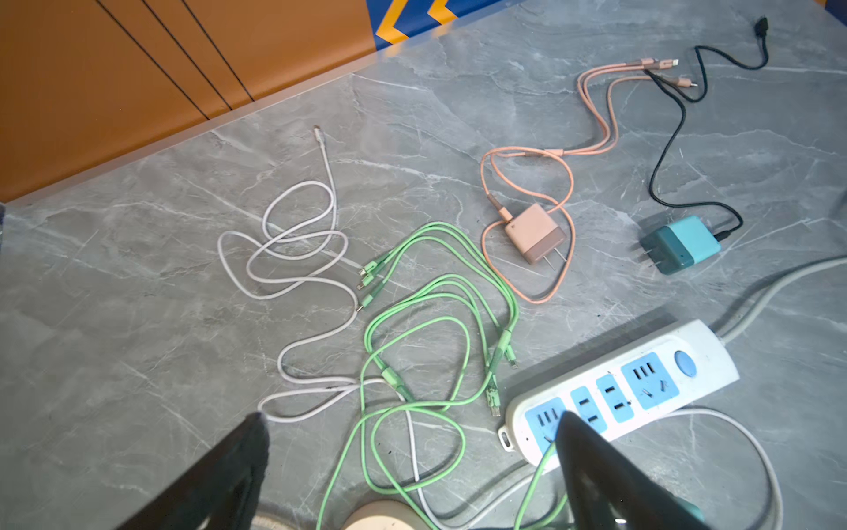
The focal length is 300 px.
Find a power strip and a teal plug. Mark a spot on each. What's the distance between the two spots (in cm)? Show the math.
Power strip: pixel (668, 369), depth ≈ 24.9 cm
Teal plug: pixel (683, 241), depth ≈ 28.1 cm
Offset across the image ≈ 11.0 cm
Depth offset = 28.1 − 24.9 = 3.2 cm
Distance = √(offset across the image² + depth offset²) = √(11.0² + 3.2²) = 11.5 cm
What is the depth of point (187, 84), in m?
0.401
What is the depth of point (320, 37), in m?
0.416
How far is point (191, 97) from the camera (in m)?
0.416
